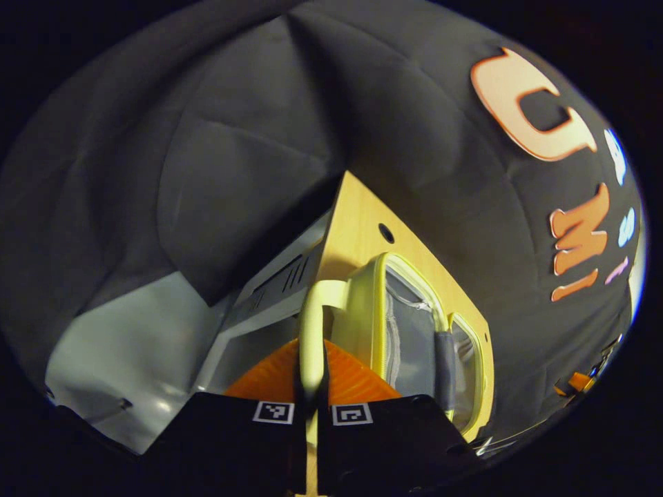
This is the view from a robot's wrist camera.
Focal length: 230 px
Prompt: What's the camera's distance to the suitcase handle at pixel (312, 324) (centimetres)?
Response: Around 12.6 cm.

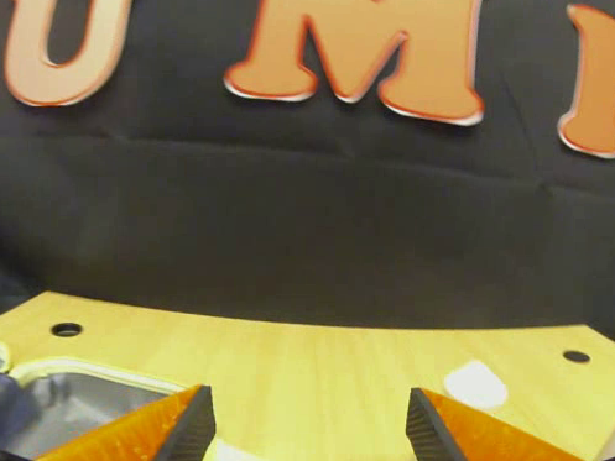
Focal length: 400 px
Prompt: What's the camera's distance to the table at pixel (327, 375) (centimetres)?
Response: Around 54.3 cm.

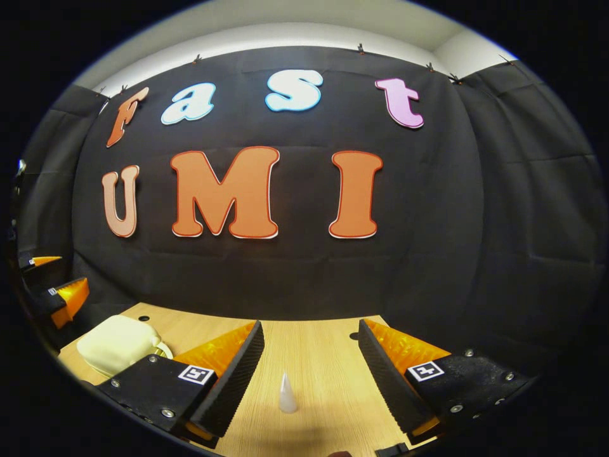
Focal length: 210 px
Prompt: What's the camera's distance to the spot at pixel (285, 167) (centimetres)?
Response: Around 57.3 cm.

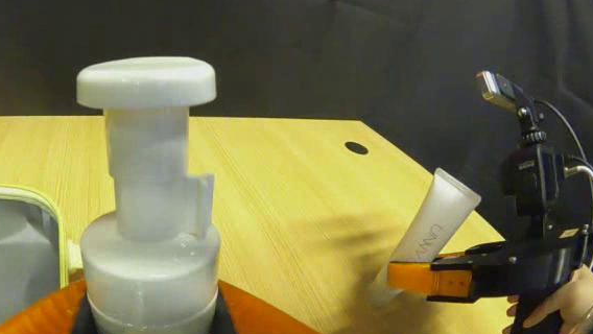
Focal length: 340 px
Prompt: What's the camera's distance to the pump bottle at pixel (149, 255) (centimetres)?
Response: Around 8.8 cm.

